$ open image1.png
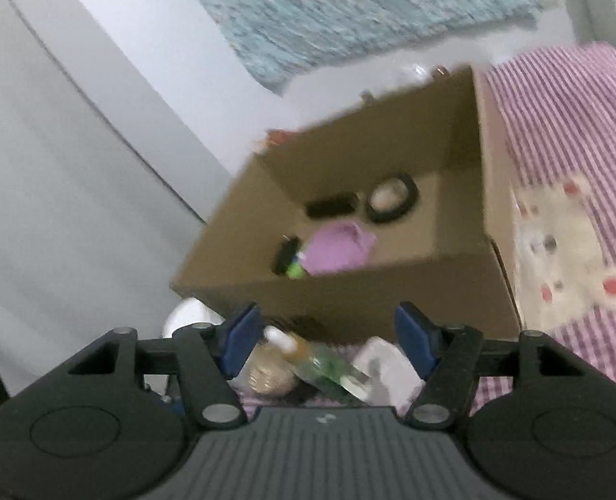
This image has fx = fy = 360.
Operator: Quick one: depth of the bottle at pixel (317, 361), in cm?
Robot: ~23.7 cm.
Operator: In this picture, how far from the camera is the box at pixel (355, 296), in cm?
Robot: ~22.6 cm.
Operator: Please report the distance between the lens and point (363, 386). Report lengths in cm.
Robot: ~22.1 cm.
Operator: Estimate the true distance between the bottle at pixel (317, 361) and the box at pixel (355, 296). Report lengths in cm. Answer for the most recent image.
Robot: ~5.4 cm.
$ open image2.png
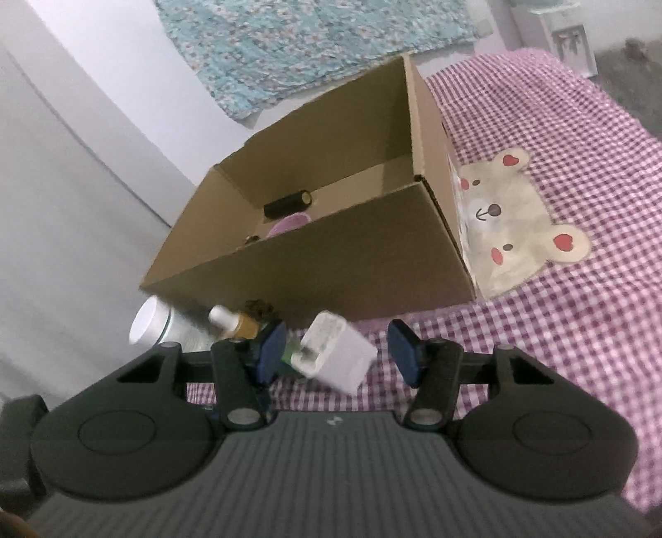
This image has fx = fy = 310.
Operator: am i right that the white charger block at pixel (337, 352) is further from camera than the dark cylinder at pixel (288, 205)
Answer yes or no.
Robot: No.
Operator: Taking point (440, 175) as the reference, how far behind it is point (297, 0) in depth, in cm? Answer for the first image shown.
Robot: ~78.5 cm.
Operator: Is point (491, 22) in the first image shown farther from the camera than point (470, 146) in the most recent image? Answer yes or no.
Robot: Yes.
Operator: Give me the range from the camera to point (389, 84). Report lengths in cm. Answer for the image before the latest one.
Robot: ~138.6 cm.
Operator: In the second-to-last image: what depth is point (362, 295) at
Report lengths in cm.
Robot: ~22.1 cm.
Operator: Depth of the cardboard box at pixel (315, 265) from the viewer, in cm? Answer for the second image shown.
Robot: ~18.5 cm.
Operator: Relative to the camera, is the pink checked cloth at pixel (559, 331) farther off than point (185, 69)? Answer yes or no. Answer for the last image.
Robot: No.
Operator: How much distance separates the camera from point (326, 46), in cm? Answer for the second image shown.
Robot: ~113.4 cm.
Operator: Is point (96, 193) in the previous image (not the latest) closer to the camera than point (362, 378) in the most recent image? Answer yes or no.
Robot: No.
